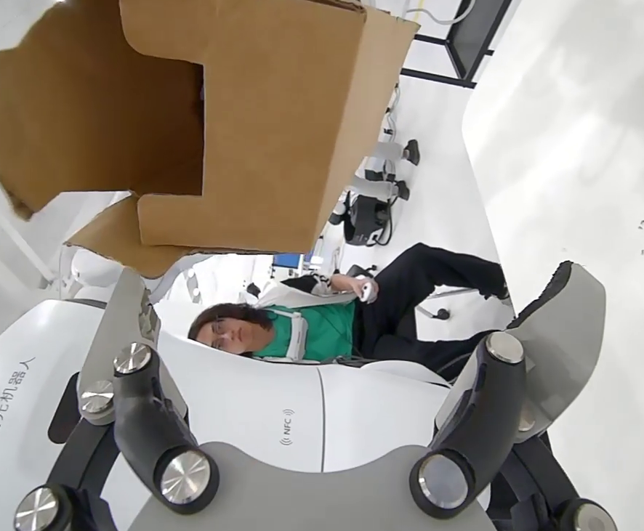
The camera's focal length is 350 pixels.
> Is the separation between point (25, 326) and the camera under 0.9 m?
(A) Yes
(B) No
(A)
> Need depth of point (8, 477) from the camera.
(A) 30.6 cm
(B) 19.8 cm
(A)
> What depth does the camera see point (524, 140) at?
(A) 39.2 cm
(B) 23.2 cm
(A)
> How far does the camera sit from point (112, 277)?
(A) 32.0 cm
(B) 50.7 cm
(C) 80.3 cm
(B)
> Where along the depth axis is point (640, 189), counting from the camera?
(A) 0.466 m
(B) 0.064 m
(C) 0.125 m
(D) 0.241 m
(D)
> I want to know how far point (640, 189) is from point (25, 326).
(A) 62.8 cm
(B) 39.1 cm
(A)
